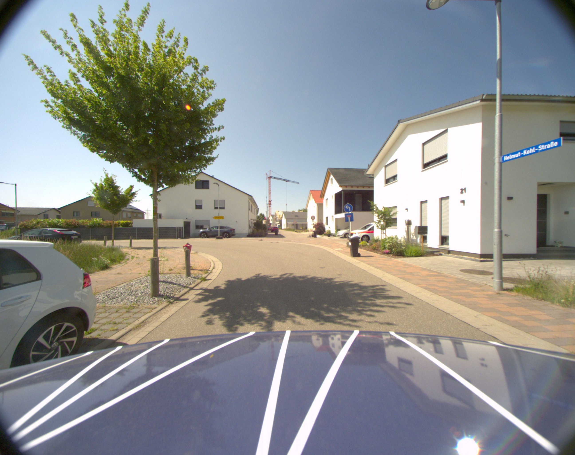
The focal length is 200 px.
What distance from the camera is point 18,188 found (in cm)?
2272

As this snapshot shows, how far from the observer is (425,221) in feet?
34.7

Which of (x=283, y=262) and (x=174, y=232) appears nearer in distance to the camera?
(x=283, y=262)

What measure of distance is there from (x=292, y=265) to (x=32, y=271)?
7278mm

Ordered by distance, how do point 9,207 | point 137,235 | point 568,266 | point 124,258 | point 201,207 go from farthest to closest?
point 9,207 > point 201,207 > point 137,235 > point 124,258 > point 568,266

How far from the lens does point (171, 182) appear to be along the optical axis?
5.66 meters

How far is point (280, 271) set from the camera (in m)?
7.71

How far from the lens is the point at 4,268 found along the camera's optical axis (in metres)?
1.96

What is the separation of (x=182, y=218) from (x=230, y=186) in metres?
8.08

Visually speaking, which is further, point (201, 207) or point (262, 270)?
point (201, 207)

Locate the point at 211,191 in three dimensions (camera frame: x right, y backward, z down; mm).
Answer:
(-10888, -28690, -5388)

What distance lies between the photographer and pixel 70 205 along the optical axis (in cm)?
5140

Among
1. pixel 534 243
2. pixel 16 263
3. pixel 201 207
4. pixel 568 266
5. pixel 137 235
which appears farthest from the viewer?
pixel 201 207

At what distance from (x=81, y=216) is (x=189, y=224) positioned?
4625 centimetres

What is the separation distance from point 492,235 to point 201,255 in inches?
549

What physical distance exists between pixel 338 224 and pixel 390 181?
45.0ft

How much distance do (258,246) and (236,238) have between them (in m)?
8.81

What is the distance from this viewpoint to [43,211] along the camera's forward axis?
211 feet

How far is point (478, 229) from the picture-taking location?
24.8 feet

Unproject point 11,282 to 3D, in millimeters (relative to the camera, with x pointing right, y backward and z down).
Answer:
(-2712, -1979, 513)

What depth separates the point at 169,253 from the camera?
1290 centimetres

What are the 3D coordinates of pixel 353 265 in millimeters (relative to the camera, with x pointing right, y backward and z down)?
(2680, -8412, 1497)

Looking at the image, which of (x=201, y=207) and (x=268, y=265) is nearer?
(x=268, y=265)
